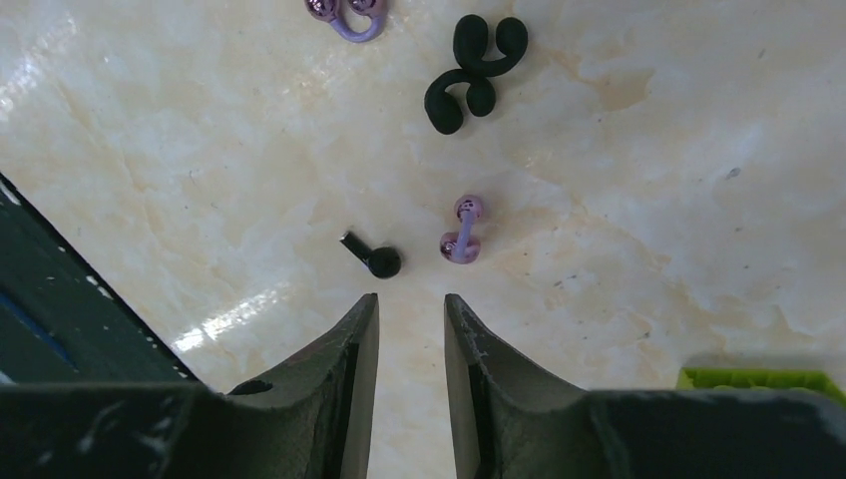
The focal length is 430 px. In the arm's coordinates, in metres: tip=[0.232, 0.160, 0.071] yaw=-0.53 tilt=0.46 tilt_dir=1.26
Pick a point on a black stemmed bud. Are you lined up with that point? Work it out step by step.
Black stemmed bud: at (374, 256)
Where the gripper would land: (427, 235)
Offset right in the image ≈ -0.025 m
Offset up in the image ≈ -0.009 m
Image right, in the arm's axes = (cos(yaw), sin(yaw)) = (cos(-0.53), sin(-0.53)) = (0.863, -0.506)
Image up, in the arm's axes = (-sin(yaw), cos(yaw)) = (0.506, 0.863)
Move = offset right * image right + offset up * image up = -0.025 * (0.863, -0.506) + (-0.009) * (0.506, 0.863) = (-0.026, 0.005) m
New position = tip + move = (0.232, 0.160) + (-0.026, 0.005) = (0.206, 0.165) m
Length of the move = sqrt((-0.026)^2 + 0.005^2) = 0.026 m
Lined up (within 0.02 m)? 0.026 >= 0.02, so no
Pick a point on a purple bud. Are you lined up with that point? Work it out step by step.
Purple bud: at (463, 230)
Where the gripper would land: (427, 235)
Offset right in the image ≈ 0.016 m
Offset up in the image ≈ 0.012 m
Image right, in the arm's axes = (cos(yaw), sin(yaw)) = (cos(-0.53), sin(-0.53)) = (0.863, -0.506)
Image up, in the arm's axes = (-sin(yaw), cos(yaw)) = (0.506, 0.863)
Move = offset right * image right + offset up * image up = 0.016 * (0.863, -0.506) + 0.012 * (0.506, 0.863) = (0.020, 0.002) m
New position = tip + move = (0.232, 0.160) + (0.020, 0.002) = (0.252, 0.162) m
Length of the move = sqrt(0.020^2 + 0.002^2) = 0.02010 m
Lined up (within 0.02 m)? 0.02010 >= 0.02, so no
